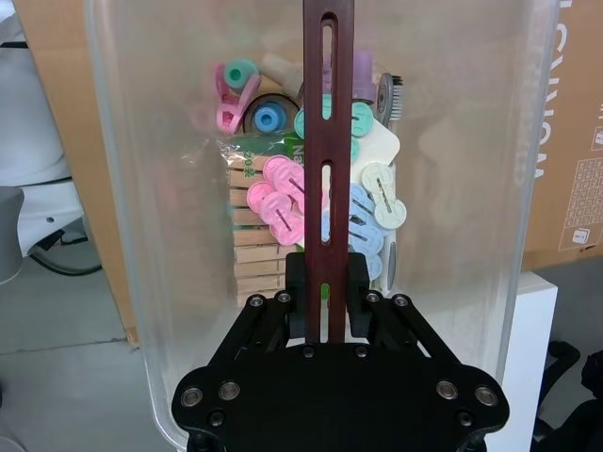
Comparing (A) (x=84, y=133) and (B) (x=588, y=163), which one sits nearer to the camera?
(A) (x=84, y=133)

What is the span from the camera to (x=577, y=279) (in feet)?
4.049

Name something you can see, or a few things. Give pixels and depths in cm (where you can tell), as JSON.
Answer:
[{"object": "bar", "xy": [327, 141], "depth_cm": 15.3}, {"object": "basket", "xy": [471, 188]}]

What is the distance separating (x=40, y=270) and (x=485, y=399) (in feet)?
3.359

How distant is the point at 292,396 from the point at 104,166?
324mm

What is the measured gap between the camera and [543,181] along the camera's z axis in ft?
1.470

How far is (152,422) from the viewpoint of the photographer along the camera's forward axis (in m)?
1.101

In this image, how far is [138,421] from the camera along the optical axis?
108.9cm

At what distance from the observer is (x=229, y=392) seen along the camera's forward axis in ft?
0.359

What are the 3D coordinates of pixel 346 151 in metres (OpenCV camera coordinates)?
(0.019, -0.031, 0.154)

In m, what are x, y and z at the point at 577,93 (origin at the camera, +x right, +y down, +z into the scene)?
(0.313, -0.150, 0.413)

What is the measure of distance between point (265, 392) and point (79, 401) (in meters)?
1.188

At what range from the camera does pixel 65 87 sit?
319 mm

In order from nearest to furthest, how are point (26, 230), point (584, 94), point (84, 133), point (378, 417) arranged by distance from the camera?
point (378, 417), point (84, 133), point (584, 94), point (26, 230)

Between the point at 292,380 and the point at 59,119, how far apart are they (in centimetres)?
33.6

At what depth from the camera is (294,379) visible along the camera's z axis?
113 mm

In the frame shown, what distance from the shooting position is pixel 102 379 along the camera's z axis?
39.99 inches

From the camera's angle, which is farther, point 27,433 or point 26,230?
point 27,433
